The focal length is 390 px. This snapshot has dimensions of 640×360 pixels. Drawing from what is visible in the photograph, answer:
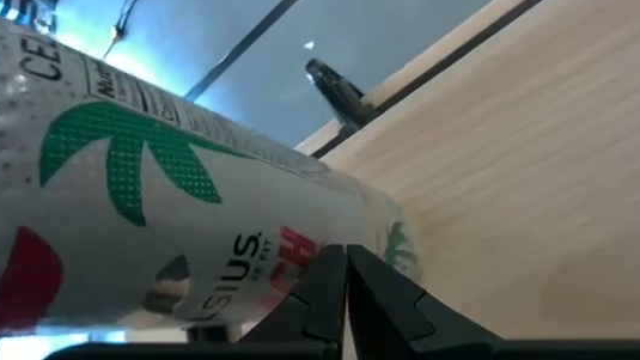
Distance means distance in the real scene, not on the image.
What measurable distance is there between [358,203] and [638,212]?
89 mm

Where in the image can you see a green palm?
[183, 169]

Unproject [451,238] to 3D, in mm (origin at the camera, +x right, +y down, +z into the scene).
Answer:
(53, 24, 156)

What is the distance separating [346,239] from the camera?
0.390ft

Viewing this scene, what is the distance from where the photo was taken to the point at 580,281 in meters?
0.128

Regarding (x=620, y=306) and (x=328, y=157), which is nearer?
(x=620, y=306)

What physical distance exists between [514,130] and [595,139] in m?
0.026

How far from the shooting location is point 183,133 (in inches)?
3.31

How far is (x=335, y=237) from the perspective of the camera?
0.375ft

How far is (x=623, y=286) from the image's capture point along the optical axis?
122 mm

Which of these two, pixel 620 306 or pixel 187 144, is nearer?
pixel 187 144

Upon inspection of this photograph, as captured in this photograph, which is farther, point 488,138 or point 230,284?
point 488,138

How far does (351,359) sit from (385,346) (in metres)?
0.109

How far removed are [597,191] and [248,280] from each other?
120 millimetres

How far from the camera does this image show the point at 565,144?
141mm

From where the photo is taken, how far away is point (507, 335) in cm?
13.6

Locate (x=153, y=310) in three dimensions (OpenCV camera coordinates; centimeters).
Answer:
(-3.6, 2.8, 8.2)

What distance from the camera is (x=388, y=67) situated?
1.246 meters
